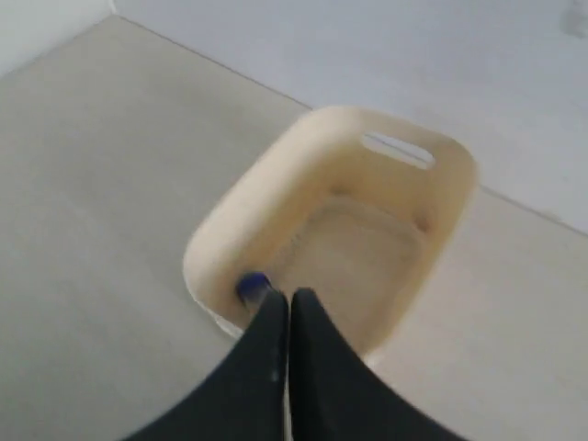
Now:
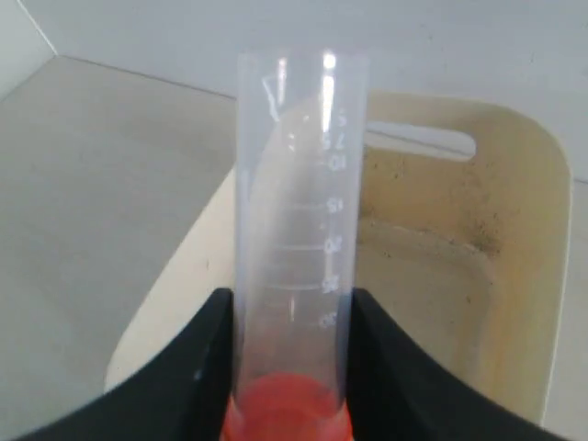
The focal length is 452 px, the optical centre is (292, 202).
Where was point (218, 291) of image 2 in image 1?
on the gripper
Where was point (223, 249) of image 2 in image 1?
[257, 195]
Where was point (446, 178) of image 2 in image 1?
[409, 178]
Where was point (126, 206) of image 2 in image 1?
[166, 152]
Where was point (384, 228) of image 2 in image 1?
[360, 205]
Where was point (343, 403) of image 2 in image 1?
moved
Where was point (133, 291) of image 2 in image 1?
[169, 216]
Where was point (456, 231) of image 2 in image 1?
[408, 215]
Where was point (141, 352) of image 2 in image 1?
[207, 244]
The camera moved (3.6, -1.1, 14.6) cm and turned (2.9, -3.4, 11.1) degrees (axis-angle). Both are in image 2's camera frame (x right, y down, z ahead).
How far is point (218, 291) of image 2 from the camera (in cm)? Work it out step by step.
Same point in image 1: it moves with the camera, so can't triangulate
Depth: about 11.4 cm
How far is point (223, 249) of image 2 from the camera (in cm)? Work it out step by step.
Same point in image 1: (257, 195)
Lens distortion: small
Without the rotation = (257, 195) rotated by (-2.9, 3.4, -11.1) degrees = (285, 222)
Disparity in x = 285 - 223 = 62 px
Pixels from centre = 285 - 292 = -7 px
Depth = (focal length * move right - pixels from centre * move ahead) / disparity = (452 * 3.6 - (-7) * 14.6) / 62 = (1627.2 - (-102.2)) / 62 = 1729.4 / 62 = 27.9 cm
